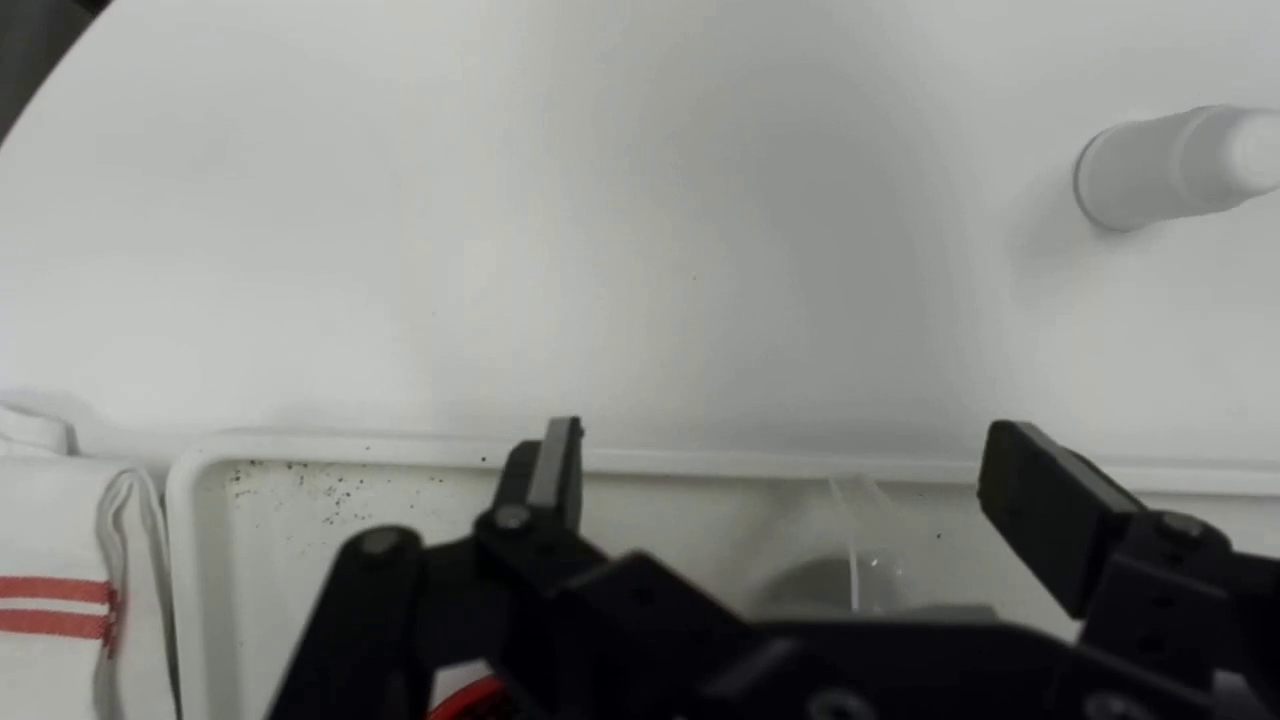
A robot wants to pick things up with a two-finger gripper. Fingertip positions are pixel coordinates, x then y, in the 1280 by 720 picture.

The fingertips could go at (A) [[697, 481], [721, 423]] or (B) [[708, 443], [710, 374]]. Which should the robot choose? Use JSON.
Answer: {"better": "A", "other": "finger_hits_object"}

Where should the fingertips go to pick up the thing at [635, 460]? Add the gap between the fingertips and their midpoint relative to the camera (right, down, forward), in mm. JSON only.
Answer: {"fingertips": [[768, 489], [772, 421]], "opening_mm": 32, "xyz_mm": [60, 43, 335]}

